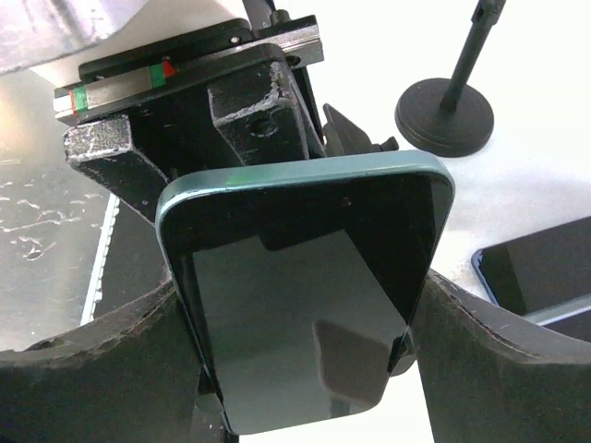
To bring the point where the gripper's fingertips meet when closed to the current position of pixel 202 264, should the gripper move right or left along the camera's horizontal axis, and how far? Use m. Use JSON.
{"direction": "left", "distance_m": 0.028}

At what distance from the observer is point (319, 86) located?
491 mm

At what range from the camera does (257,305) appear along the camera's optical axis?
0.111 meters

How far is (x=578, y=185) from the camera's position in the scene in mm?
411

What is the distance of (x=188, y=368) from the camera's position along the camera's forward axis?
118mm

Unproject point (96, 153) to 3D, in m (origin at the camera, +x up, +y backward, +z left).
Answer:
(0.018, -0.107, 0.053)

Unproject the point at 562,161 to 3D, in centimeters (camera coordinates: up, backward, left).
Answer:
(6.7, -42.8, -29.8)

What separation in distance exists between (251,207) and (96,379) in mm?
43

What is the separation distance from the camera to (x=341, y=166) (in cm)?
8.6

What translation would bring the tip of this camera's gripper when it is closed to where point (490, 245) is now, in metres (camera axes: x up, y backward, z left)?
(-0.005, -0.232, -0.186)

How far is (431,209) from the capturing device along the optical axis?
0.309 ft

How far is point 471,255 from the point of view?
0.376 m

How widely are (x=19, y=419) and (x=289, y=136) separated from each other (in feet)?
0.277

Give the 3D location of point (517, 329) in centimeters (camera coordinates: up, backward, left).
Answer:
(-2.3, -8.1, -4.6)

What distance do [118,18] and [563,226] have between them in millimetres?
432

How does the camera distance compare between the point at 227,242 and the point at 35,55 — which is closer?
the point at 35,55

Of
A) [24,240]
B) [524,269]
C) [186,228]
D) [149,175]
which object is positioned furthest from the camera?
[24,240]

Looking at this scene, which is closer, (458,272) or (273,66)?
(273,66)

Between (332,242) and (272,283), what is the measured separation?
0.067 ft

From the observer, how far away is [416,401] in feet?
1.037

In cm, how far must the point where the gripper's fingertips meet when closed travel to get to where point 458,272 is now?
26.7

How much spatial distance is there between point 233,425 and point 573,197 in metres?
0.416

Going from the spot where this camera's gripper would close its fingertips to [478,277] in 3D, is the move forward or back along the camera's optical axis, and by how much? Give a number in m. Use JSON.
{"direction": "forward", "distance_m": 0.214}

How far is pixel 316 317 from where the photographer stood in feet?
0.392

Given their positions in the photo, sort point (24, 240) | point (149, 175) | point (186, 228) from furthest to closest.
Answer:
point (24, 240) → point (149, 175) → point (186, 228)

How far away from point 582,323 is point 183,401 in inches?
14.03

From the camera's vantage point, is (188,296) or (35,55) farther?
(188,296)
